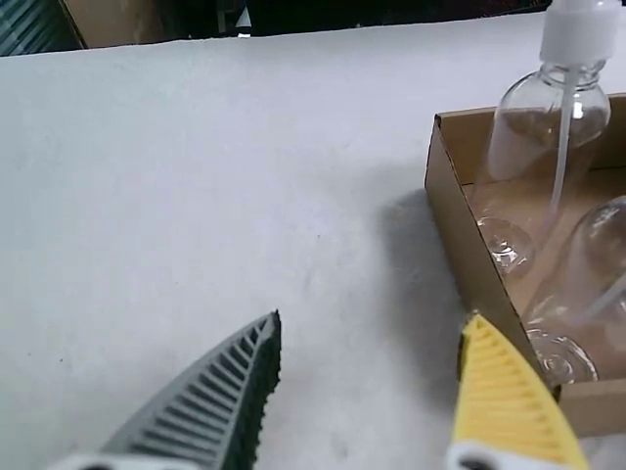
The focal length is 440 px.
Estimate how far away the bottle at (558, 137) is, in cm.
18.3
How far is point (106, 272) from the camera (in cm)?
27.9
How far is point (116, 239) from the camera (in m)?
0.296
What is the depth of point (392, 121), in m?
0.350
